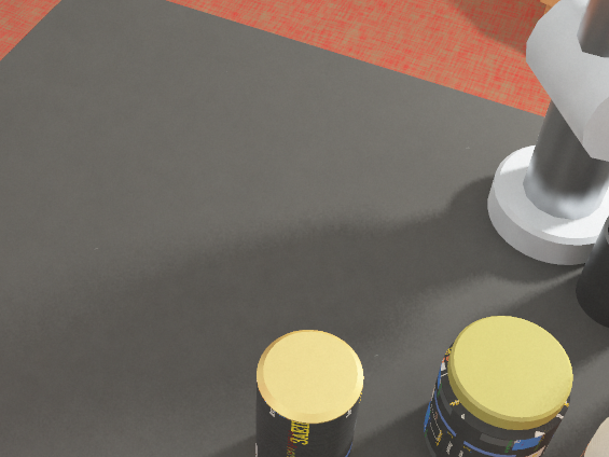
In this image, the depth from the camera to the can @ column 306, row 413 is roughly fifty-four centimetres.
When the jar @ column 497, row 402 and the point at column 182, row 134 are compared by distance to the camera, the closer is the jar @ column 497, row 402.
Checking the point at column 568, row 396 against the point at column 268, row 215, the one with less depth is the point at column 568, row 396.
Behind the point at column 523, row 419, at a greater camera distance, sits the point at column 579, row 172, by fifteen centimetres.
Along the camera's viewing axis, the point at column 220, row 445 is sixty-six centimetres out.
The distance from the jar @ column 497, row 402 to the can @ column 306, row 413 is twelve centimetres.
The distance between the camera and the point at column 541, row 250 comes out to seventy-six centimetres.
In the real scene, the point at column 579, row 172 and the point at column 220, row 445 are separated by thirty-five centimetres, point to point.
